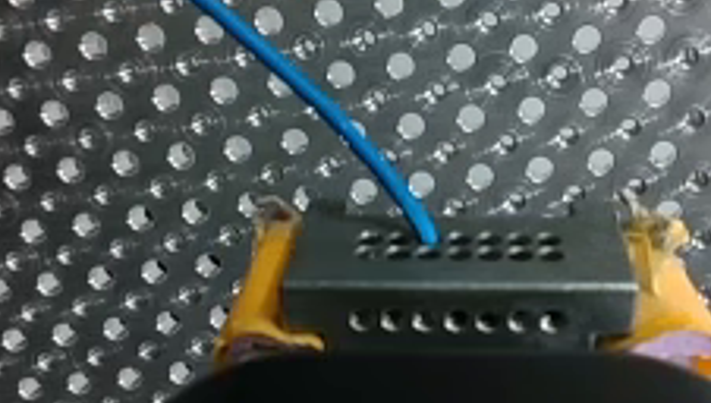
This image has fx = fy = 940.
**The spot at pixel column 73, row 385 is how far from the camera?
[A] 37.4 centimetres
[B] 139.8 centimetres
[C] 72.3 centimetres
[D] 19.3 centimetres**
[A] 37.4 centimetres

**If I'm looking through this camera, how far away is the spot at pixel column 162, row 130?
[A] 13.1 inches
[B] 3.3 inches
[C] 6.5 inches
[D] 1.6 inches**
[A] 13.1 inches

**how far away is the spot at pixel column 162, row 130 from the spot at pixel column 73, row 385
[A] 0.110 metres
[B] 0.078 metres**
[A] 0.110 metres

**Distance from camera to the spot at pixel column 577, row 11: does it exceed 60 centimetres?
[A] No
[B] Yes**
[A] No

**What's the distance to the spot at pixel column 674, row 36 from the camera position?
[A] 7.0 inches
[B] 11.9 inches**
[B] 11.9 inches

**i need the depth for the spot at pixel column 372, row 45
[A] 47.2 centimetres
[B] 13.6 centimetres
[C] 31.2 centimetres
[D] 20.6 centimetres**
[C] 31.2 centimetres

